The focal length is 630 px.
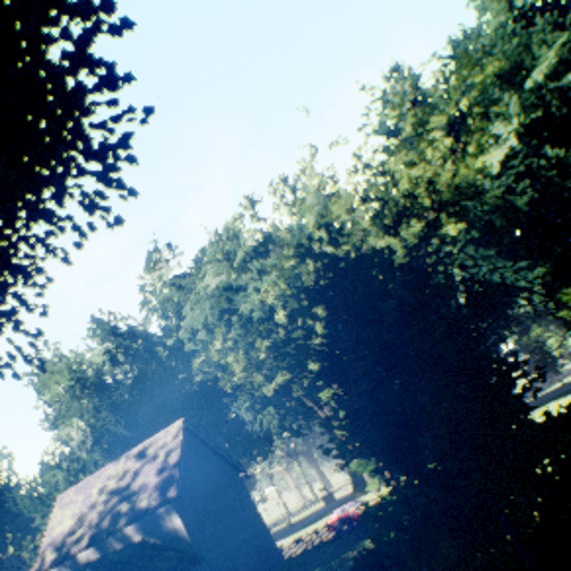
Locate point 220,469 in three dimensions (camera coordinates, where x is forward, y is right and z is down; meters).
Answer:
(39.30, -4.15, 12.02)

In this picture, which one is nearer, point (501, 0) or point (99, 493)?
point (99, 493)

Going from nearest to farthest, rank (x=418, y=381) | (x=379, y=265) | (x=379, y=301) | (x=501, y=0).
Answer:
(x=418, y=381)
(x=379, y=301)
(x=379, y=265)
(x=501, y=0)

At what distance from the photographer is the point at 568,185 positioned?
2354 inches

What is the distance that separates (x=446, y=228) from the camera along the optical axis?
114ft

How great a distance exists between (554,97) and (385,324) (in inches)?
2241

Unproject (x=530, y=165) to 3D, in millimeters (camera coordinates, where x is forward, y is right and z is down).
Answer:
(61591, 20339, -9458)

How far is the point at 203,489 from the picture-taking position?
117 ft

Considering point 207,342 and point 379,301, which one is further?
point 207,342

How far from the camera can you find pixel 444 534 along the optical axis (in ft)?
47.3

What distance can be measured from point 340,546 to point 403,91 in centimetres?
4898

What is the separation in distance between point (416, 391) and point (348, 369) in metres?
1.54

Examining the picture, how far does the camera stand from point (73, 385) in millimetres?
69323

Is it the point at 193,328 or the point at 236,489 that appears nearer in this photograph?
the point at 236,489

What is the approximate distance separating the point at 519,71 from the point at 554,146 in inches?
315

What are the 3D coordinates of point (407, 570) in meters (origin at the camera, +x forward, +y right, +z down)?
(14.58, 2.84, 6.72)

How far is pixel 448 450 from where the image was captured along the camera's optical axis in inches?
511

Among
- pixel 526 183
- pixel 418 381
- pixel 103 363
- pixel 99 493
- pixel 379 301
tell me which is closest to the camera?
pixel 418 381

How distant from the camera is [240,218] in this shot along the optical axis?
39698 millimetres

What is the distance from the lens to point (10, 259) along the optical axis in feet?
44.0

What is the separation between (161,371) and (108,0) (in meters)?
66.8

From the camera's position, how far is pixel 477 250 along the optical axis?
71.0 meters

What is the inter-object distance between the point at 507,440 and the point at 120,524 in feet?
83.4
